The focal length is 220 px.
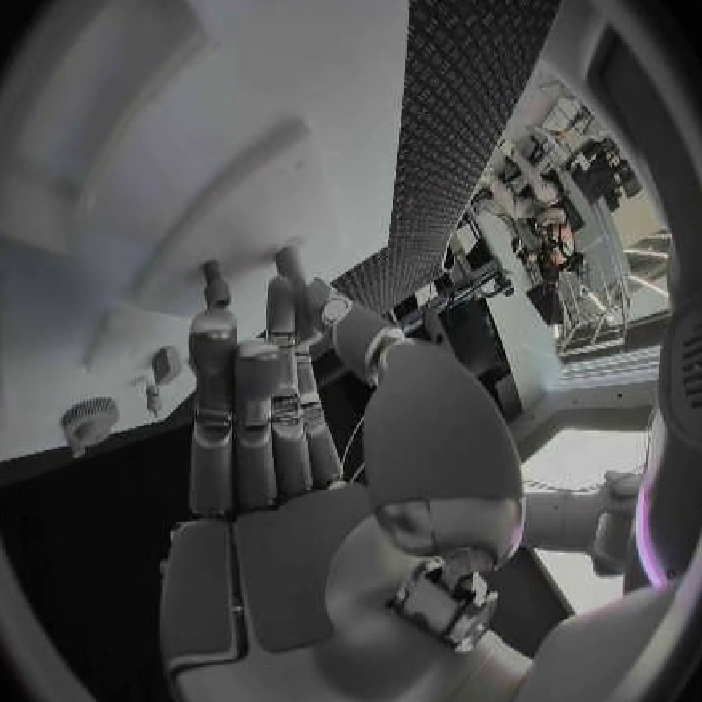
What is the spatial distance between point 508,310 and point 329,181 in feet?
11.411

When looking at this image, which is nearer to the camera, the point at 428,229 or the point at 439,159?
the point at 439,159

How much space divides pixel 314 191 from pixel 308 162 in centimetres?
1.8

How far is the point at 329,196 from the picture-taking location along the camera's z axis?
11.4 cm

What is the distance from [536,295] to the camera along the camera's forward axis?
2193mm

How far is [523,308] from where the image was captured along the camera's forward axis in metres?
2.446

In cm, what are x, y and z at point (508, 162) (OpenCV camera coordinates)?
(160.1, -154.4, 154.9)

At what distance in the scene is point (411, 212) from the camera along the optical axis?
0.648 feet

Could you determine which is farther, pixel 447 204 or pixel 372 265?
pixel 372 265

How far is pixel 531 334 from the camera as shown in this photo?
2.458m

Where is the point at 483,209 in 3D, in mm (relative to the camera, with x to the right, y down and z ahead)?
(1682, -1457, 2252)

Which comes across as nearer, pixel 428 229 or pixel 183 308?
pixel 183 308

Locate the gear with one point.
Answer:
[90, 420]

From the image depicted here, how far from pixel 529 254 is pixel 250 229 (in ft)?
9.540

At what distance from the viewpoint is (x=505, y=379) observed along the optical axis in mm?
3138

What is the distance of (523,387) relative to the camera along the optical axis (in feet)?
9.304

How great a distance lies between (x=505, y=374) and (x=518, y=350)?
0.524m

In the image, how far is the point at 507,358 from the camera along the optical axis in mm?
2983
